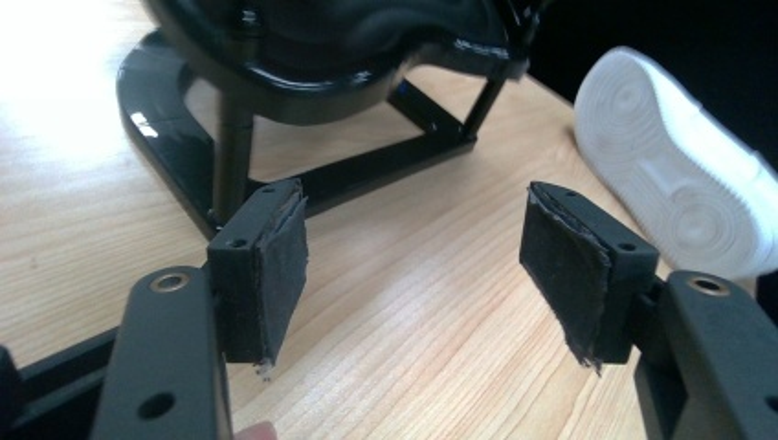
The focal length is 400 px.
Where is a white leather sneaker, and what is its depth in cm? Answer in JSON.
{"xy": [677, 173], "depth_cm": 37.4}
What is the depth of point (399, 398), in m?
0.194
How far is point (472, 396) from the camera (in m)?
0.208
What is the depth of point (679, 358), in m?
0.062
